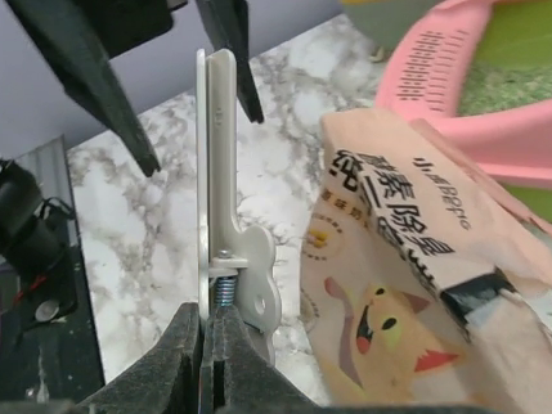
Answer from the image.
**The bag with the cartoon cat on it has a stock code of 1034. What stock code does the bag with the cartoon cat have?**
The bag's stock code is 1034.

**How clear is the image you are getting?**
The scene is evenly lit, but the image is a little soft and grainy.

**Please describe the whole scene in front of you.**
In the middle, a white clip with a metal spring is at the tips of my dark gripper, above a white and grey marble-patterned surface. To the right is a beige bag with Chinese lettering and an orange cartoon cat, with a pink slotted plastic piece and green areas behind it. Black mechanical parts are visible on the left and at the top left.

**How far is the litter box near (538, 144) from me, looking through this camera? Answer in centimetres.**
40.6 cm

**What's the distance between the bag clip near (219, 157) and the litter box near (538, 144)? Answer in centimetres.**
32.9 cm

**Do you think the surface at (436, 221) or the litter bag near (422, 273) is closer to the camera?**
The litter bag near (422, 273)

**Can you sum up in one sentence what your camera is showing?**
A white spring clip stands upright at my gripper's fingers, beside a printed bag with a cartoon cat on it, over a marble-patterned surface.

